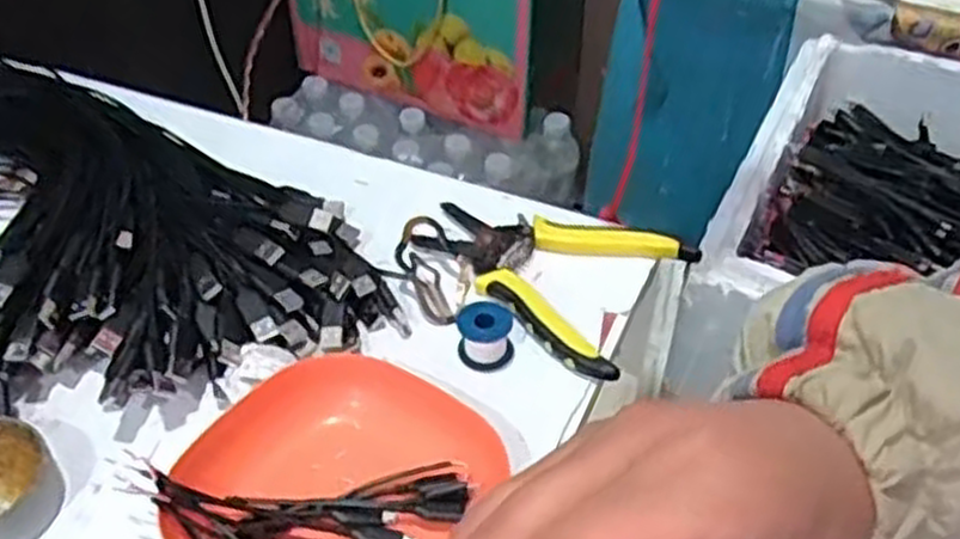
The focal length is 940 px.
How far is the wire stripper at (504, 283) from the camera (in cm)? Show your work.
Endpoints: (397, 250), (698, 258)
Real size ≈ 18.1 cm
Apparent size = √((698 - 397)² + (258 - 250)²) = 301 px
Distance from the camera = focal length · real size / apparent size = 940 · 18.1 / 301 = 56.5 cm
